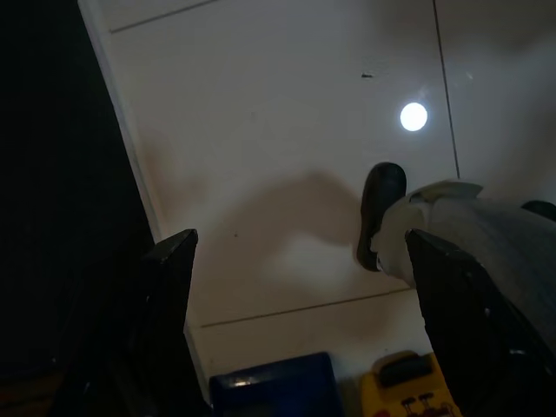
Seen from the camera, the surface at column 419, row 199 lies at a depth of 35 cm.
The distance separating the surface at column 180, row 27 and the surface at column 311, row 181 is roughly 35 cm.
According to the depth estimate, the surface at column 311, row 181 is 64 cm from the camera.
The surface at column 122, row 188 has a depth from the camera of 66 cm.
